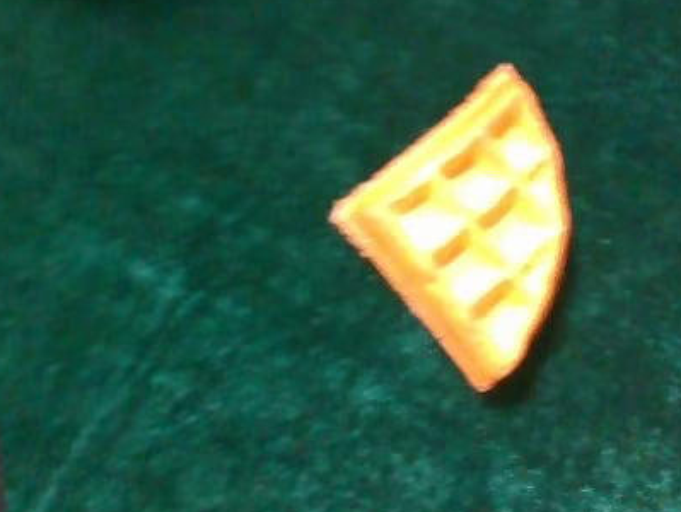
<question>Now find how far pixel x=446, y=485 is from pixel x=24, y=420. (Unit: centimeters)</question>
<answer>~14.9 centimetres.</answer>
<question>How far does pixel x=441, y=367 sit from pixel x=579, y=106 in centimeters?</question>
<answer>~11.5 centimetres.</answer>
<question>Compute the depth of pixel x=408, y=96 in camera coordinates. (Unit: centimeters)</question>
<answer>~39.0 centimetres.</answer>
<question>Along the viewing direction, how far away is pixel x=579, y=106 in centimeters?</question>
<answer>~40.1 centimetres.</answer>
